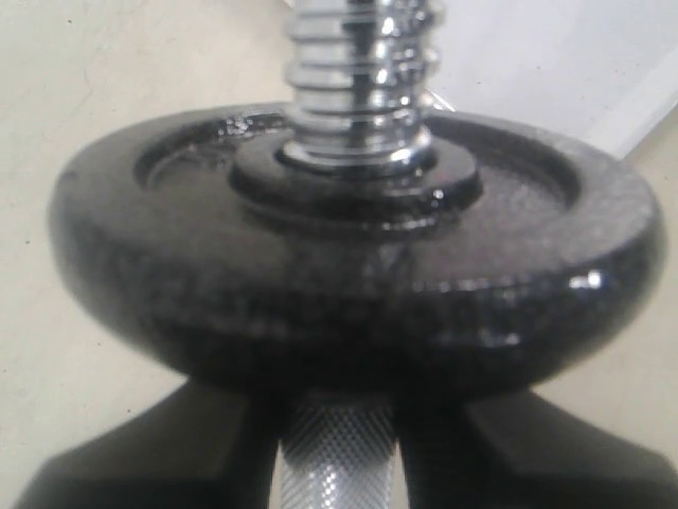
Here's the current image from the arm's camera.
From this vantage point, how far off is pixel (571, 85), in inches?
9.8 in.
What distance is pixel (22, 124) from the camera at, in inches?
10.8 in.
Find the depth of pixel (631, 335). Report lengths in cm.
24.1 cm.
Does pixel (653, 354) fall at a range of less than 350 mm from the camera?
Yep.
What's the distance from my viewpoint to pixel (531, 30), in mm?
252 mm.
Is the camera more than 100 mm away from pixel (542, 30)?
Yep.
